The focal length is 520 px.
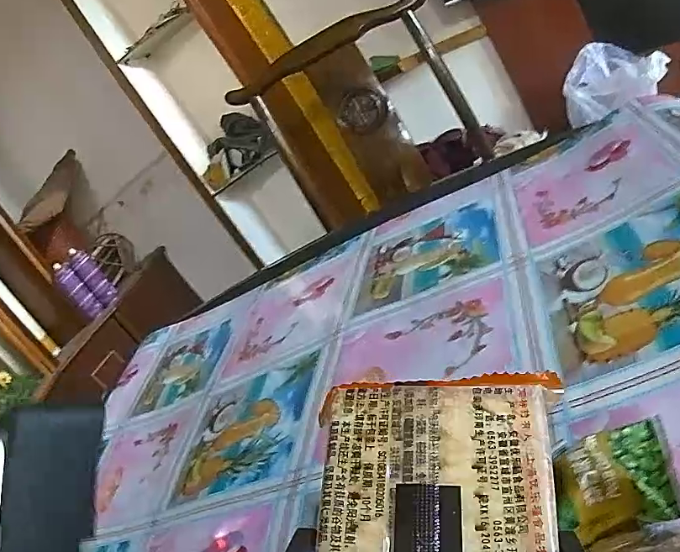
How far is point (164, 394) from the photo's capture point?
1.762 ft

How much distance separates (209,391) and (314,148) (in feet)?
3.660

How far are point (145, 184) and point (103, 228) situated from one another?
0.857ft

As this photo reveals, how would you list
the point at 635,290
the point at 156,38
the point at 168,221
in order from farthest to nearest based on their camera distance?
the point at 168,221 > the point at 156,38 > the point at 635,290

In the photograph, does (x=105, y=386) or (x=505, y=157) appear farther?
(x=105, y=386)

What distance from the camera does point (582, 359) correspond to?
0.777 ft

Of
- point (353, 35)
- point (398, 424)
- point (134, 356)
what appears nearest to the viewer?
point (398, 424)

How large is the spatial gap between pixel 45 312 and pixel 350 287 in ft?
4.856

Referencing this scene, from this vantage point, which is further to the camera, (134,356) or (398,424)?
(134,356)

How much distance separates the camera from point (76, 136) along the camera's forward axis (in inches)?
64.97

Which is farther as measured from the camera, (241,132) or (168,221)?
(168,221)

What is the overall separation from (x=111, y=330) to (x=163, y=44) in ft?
2.899

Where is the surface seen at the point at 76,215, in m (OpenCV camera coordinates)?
(-1.004, -0.282, 1.787)

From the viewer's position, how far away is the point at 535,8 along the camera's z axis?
127.3 centimetres

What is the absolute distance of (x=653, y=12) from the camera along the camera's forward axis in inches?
47.30

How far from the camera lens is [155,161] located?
1674mm

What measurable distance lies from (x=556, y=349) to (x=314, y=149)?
4.288ft

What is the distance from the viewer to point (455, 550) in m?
0.094

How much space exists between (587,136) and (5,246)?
1675 mm

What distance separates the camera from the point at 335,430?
12.4 cm

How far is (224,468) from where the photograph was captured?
349 mm

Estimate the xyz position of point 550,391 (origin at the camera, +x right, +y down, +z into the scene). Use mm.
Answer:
(57, 30, 129)

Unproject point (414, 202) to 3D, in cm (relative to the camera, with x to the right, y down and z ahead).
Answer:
(7.8, -8.1, 55.6)
